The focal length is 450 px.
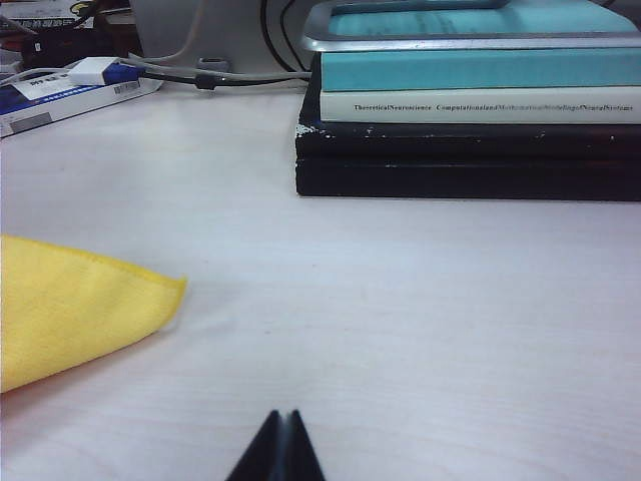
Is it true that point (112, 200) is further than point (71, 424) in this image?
Yes

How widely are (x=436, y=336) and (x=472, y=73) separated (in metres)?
0.205

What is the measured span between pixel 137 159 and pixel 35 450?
0.932 feet

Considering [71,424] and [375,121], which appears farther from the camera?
[375,121]

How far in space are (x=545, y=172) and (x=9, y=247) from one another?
0.346 m

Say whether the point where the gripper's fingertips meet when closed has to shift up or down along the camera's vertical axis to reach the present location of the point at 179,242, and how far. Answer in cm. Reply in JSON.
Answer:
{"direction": "up", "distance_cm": 3.5}

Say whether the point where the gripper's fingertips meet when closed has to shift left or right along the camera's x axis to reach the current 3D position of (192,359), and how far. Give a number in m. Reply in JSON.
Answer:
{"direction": "left", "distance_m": 0.063}

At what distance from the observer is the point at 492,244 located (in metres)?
0.314

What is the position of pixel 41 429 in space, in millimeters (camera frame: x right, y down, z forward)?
(-135, 90, 216)

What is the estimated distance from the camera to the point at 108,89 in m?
0.526

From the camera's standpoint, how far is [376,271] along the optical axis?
0.972 ft

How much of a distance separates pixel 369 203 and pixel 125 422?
0.223 meters

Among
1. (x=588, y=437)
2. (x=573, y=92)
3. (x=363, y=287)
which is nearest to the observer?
(x=588, y=437)

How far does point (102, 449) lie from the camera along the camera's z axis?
20.8 cm

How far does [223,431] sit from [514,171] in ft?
0.882

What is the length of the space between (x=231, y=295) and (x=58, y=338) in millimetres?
94

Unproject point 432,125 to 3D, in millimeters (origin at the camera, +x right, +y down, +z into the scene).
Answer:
(82, -88, 354)

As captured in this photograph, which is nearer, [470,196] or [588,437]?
[588,437]

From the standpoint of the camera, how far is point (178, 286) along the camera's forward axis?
0.830 ft

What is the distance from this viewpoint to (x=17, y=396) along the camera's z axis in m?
0.231

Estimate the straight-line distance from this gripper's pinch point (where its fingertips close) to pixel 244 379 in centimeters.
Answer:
14.7

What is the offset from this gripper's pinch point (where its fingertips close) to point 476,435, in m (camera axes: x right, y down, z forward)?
(0.077, 0.052, 0.111)

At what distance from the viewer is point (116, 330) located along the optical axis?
238mm

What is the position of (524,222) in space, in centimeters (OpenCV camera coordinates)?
(14.4, -1.2, 33.2)

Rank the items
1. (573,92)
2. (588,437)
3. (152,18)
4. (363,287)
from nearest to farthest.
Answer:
(588,437) < (363,287) < (573,92) < (152,18)

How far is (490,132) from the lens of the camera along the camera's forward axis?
343 mm

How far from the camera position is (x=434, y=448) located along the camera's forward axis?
0.666 feet
